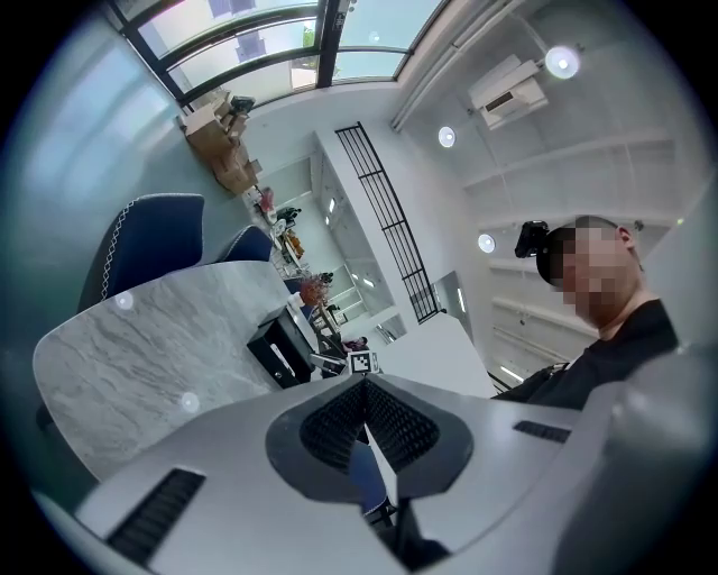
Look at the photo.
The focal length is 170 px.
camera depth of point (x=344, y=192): 385.5 centimetres
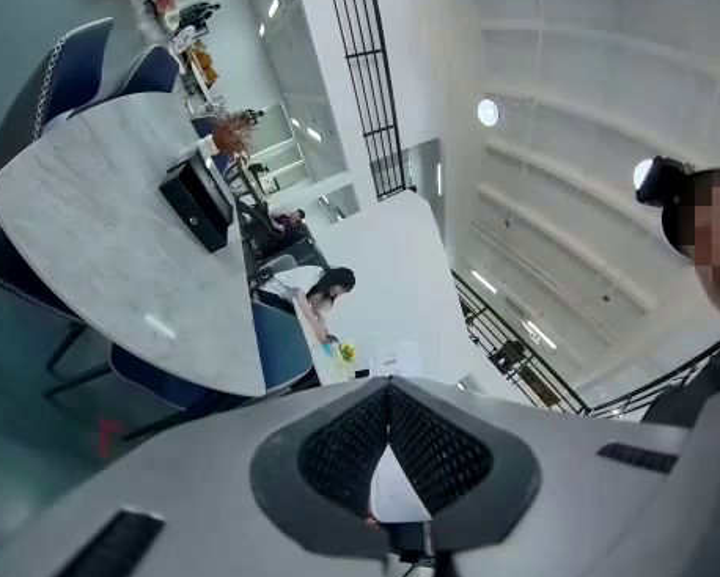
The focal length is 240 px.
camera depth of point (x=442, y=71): 327.6 centimetres
